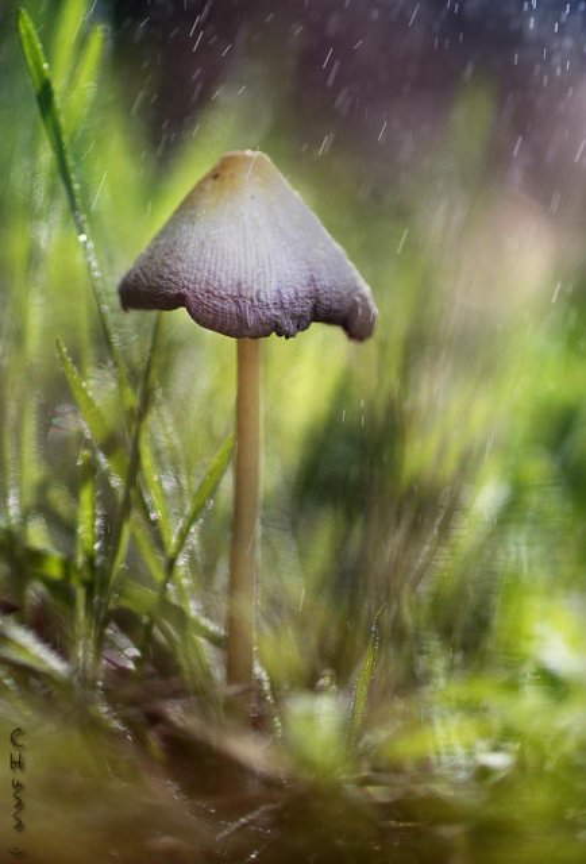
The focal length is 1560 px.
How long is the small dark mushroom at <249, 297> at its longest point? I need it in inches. 2.5 inches
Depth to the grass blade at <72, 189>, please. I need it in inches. 7.0 inches
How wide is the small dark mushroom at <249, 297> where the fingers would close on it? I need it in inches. 1.1 inches
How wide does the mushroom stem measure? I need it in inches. 0.1 inches
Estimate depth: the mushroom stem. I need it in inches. 7.4 inches
